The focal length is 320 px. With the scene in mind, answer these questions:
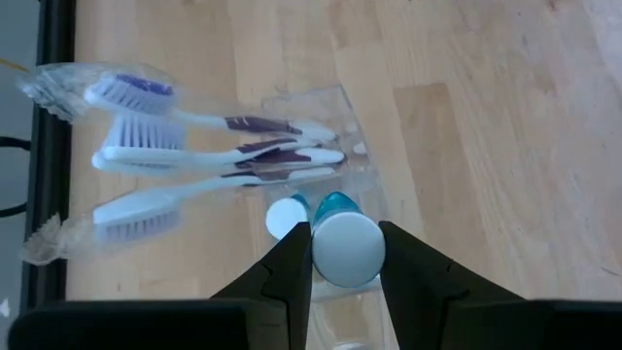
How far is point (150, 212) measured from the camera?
113 millimetres

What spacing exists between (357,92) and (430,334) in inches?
9.21

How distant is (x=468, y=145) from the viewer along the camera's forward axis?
259 mm

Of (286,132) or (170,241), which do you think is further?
(170,241)

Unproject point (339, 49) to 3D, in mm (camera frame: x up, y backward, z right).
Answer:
(116, -282, 24)

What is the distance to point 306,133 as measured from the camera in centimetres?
20.9

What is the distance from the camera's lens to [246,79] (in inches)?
11.06

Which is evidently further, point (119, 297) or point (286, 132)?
point (119, 297)

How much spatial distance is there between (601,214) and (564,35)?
6.18 inches

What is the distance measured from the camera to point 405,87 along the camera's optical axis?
272 millimetres

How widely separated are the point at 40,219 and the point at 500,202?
1.202ft

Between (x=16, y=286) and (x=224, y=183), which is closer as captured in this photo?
(x=224, y=183)

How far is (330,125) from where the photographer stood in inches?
10.57

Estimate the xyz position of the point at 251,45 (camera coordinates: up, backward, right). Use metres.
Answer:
(0.122, -0.288, -0.057)

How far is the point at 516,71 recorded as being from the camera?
0.269 m

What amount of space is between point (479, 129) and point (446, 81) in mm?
51

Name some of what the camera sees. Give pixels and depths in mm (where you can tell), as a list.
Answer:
- small clear tray (342, 105)
- white cap (288, 218): 163 mm

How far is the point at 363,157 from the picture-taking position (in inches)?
10.29
